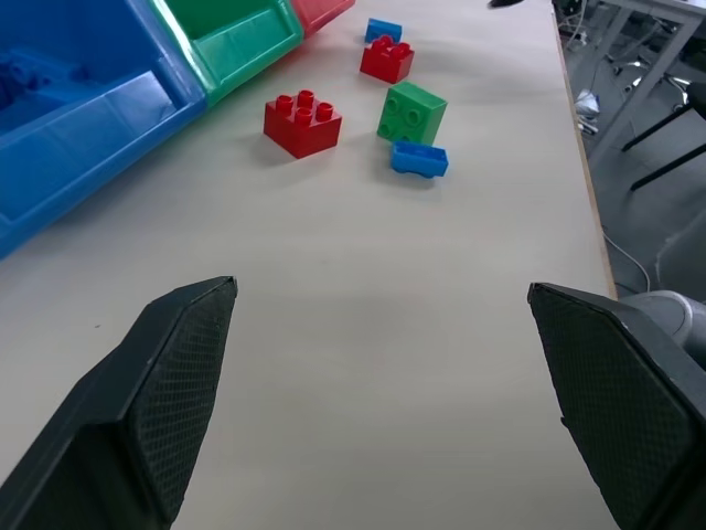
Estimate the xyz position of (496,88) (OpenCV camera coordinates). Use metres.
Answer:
(0.116, -0.144, 0.350)

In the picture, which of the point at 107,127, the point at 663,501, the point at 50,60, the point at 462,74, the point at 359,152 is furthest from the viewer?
the point at 462,74

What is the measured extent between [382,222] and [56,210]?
0.428 ft

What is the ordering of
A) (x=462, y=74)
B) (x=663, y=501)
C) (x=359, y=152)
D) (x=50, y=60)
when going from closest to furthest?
(x=663, y=501), (x=50, y=60), (x=359, y=152), (x=462, y=74)

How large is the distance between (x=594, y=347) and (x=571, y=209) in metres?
0.197

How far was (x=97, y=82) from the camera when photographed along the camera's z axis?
0.195 meters

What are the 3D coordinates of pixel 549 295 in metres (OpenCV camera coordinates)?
(0.043, 0.006, 0.094)

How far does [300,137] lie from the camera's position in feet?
0.741

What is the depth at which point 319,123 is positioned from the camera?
229 mm

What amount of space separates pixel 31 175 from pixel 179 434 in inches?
4.32

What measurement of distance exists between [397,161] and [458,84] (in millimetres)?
148

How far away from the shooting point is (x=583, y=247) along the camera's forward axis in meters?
0.225

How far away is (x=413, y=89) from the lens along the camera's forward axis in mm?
248

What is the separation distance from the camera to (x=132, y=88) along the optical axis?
168 millimetres

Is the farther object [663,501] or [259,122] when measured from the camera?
[259,122]

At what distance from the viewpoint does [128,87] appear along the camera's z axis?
16.7 cm

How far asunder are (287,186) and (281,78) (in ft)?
0.381

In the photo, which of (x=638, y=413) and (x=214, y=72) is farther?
(x=214, y=72)

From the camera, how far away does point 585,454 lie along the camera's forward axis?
78 mm

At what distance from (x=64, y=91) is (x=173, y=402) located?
17.3cm

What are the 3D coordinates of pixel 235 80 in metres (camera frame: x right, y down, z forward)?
(-0.060, -0.096, 0.221)

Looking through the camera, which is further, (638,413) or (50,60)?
(50,60)

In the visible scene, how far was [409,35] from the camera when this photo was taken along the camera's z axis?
1.295 ft
